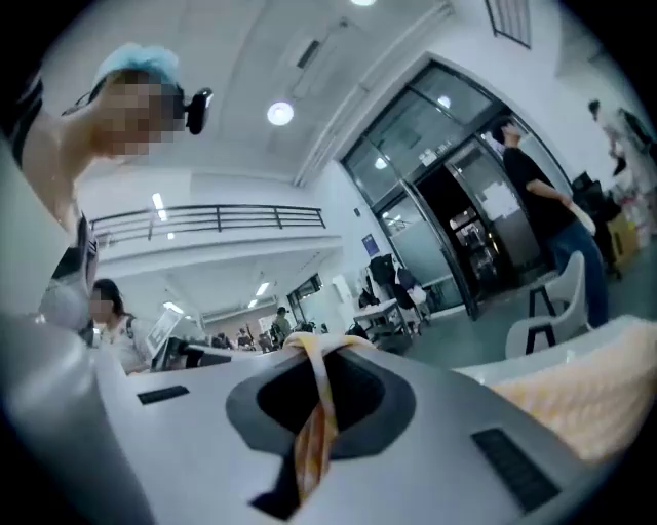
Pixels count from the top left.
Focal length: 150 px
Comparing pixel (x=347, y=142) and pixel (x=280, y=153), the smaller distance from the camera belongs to pixel (x=347, y=142).
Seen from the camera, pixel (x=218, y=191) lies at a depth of 2.79 metres.
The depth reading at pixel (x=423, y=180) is 2.40 metres.
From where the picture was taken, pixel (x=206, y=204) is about 2.52 metres away.
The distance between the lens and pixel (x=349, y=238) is 3.58 metres.
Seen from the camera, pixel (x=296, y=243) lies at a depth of 3.21 metres.
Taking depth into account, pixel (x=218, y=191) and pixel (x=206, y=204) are 0.49 metres apart.
